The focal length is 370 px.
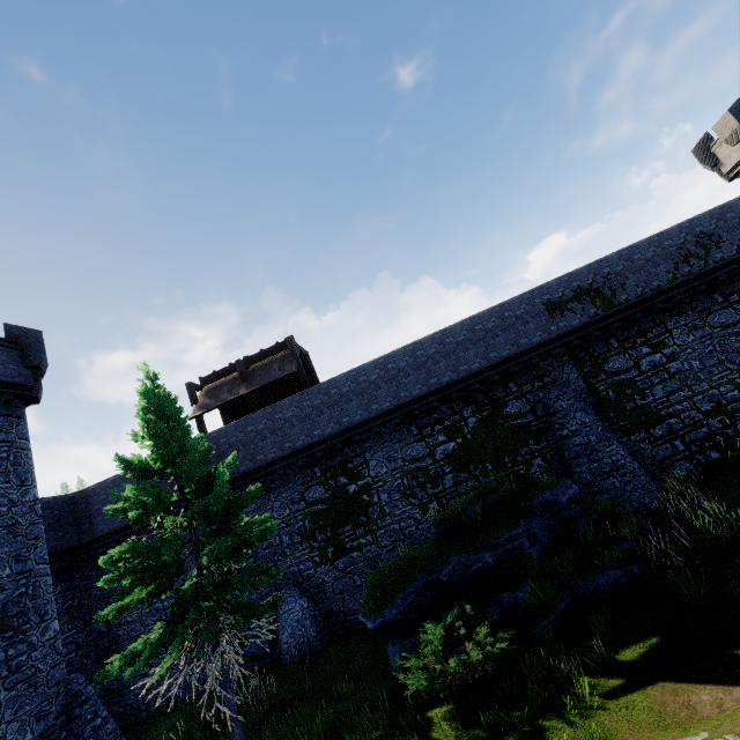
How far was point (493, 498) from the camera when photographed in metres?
12.9

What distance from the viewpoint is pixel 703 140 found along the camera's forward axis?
2512 cm

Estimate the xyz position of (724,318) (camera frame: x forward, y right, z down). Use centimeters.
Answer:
(1652, 1582, -230)

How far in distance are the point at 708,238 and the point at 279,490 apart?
23.0 meters

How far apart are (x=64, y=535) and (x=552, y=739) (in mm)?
20843

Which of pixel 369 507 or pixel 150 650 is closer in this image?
pixel 150 650

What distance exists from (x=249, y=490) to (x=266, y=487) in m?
6.76

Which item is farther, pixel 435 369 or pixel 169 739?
pixel 435 369

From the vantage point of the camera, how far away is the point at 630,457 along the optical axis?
1480cm

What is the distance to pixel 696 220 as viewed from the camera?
17.2m

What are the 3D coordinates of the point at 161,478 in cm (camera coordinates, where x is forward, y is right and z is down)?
(1073, -605, 314)

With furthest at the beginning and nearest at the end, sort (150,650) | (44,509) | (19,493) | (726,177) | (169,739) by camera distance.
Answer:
(726,177) → (44,509) → (19,493) → (169,739) → (150,650)

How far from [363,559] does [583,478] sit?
32.6 ft

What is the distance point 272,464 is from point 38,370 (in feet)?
36.0

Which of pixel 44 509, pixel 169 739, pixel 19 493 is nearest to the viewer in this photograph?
pixel 169 739

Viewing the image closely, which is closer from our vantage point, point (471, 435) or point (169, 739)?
point (169, 739)

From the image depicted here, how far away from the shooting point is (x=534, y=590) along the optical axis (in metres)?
9.87

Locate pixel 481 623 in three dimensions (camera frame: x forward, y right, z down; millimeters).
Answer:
(9195, 2773, 6307)

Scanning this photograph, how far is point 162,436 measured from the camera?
1025 centimetres

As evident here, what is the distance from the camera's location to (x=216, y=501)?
10109mm

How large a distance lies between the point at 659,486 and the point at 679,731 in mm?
12350

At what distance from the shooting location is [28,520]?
1398 centimetres

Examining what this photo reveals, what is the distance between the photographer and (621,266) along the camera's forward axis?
1719 cm
